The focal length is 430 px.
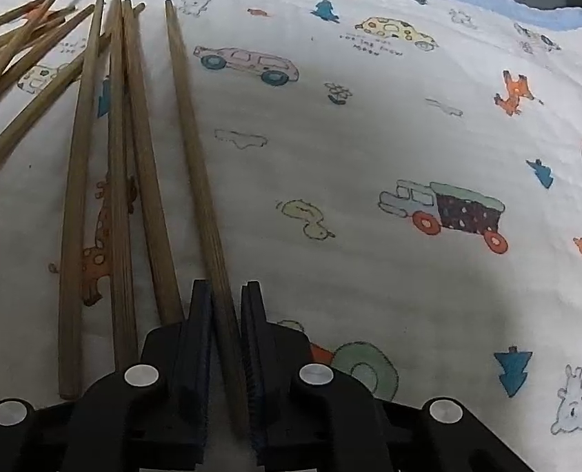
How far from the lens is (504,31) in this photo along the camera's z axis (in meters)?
0.282

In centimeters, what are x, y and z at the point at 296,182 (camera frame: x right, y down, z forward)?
(0.2, -2.0, 16.2)

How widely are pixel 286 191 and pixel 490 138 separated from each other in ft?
0.380

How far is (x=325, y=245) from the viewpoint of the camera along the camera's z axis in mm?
148

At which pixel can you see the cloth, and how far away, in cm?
(428, 134), 19.1 cm

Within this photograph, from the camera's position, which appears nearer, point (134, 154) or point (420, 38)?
point (134, 154)

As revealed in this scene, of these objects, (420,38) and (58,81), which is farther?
(420,38)

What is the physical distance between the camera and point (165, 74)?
7.48 inches

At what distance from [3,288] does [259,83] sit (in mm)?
145

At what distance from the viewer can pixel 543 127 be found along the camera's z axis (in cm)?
21.3

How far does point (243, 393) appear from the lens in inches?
4.51

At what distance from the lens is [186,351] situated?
86 mm

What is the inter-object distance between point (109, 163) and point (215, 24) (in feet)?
0.407

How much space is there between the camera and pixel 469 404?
122mm

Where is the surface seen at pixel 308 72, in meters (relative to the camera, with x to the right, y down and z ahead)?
(0.011, -0.083, 0.206)

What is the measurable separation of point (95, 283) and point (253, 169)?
0.242ft

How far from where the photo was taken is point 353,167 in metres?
0.171

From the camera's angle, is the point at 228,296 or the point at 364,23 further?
the point at 364,23
